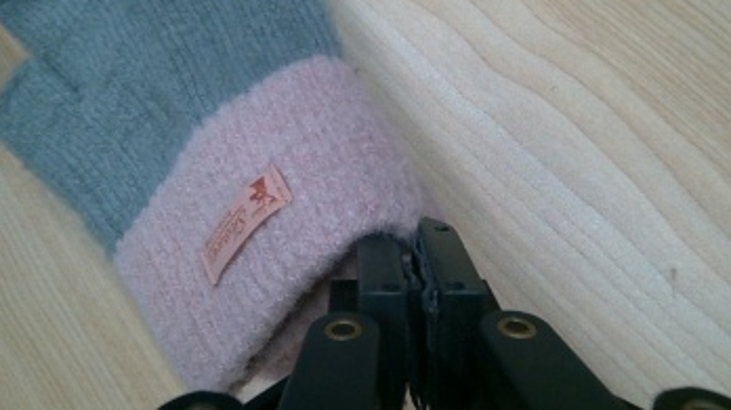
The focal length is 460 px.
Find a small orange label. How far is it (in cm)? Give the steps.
Position in the image: (265, 196)
Endpoints: (204, 265), (283, 178)
Size in pixels = sqrt((283 - 204)**2 + (265 - 178)**2) = 118 px
Physical size ~ 3.5 cm
Depth = focal length * physical size / size in pixels = 460 * 3.5 / 118 = 13.6 cm
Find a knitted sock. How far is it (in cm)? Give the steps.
Position in the image: (183, 87)
Endpoints: (69, 204), (323, 6)
Size in pixels = sqrt((323 - 69)**2 + (204 - 6)**2) = 322 px
Physical size ~ 11.8 cm
Depth = focal length * physical size / size in pixels = 460 * 11.8 / 322 = 16.9 cm
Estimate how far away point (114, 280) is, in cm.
16.6
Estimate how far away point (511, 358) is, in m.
0.06
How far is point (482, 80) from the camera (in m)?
0.17
